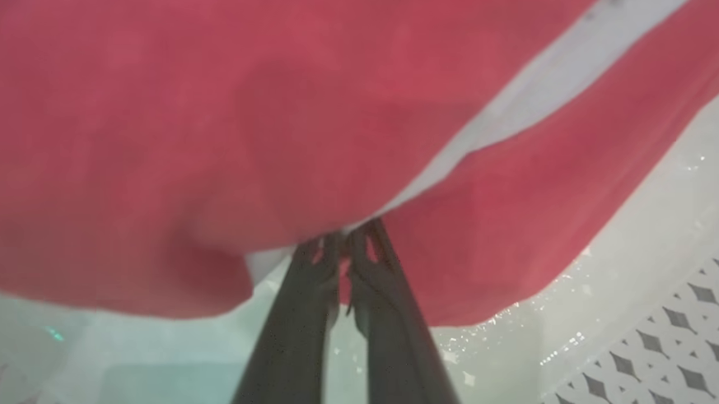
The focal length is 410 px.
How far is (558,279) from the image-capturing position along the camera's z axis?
0.153m

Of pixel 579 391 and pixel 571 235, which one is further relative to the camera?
pixel 579 391

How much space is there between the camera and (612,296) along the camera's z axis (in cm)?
15.9

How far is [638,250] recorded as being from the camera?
0.155m

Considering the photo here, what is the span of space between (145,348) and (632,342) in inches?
6.76

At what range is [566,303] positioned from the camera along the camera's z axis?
0.157 metres

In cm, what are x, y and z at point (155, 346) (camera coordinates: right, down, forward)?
(-6.4, 4.5, 13.0)

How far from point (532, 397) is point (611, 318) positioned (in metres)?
0.043

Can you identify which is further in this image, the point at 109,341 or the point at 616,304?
the point at 616,304

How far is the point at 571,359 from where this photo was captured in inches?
6.36

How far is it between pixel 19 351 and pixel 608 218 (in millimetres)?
183

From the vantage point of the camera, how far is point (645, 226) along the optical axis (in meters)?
0.152

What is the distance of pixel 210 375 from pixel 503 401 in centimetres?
10.9

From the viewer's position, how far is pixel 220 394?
0.139m

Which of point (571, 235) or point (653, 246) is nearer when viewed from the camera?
point (571, 235)

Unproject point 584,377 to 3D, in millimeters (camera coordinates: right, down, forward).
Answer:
(85, 66, 158)

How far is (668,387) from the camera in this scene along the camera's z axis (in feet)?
0.465
